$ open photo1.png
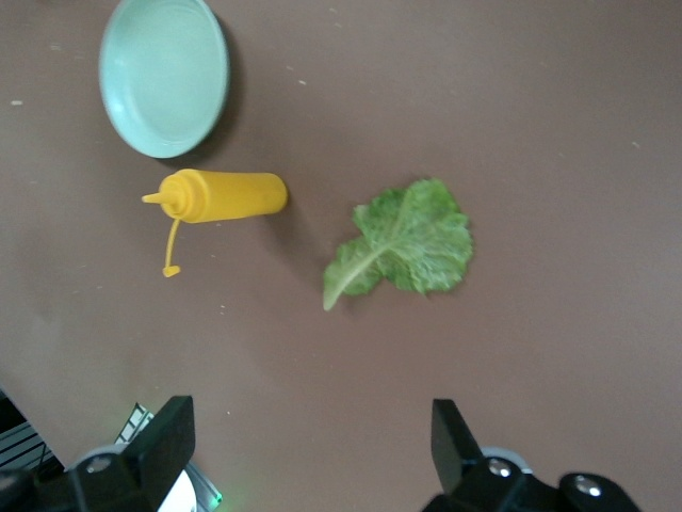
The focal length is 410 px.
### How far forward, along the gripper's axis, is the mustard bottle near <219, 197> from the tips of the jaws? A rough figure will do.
roughly 23 cm

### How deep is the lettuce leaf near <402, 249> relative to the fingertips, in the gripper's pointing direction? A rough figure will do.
roughly 25 cm

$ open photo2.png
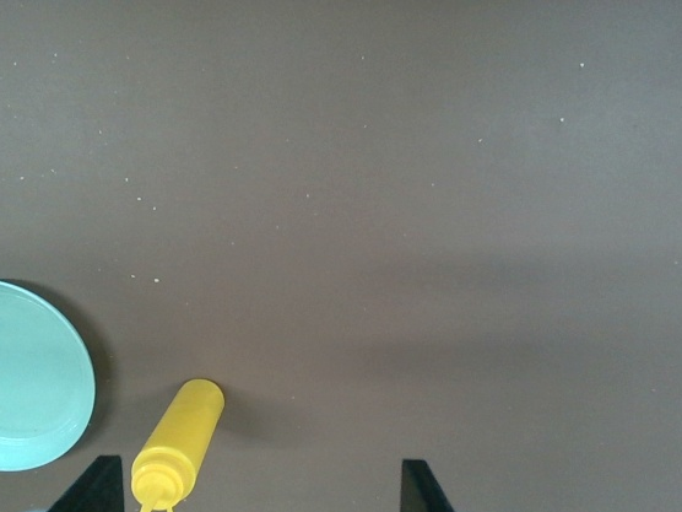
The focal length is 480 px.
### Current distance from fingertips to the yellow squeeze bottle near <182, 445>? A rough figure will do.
roughly 22 cm

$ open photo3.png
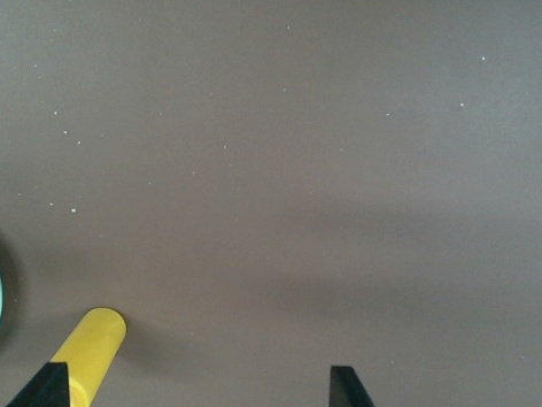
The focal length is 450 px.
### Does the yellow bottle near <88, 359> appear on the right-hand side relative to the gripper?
no

